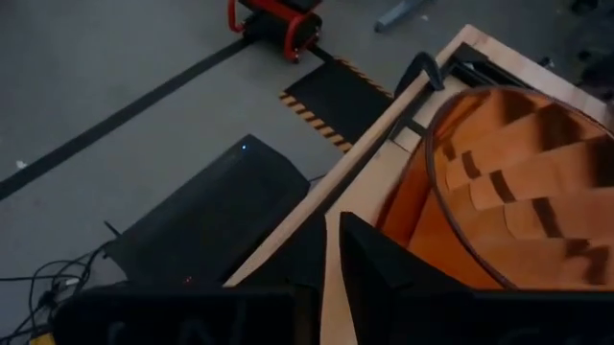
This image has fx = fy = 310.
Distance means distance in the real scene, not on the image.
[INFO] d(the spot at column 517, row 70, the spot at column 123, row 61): 5 feet
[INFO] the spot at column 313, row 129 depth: 5 feet
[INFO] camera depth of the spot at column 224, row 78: 5 feet
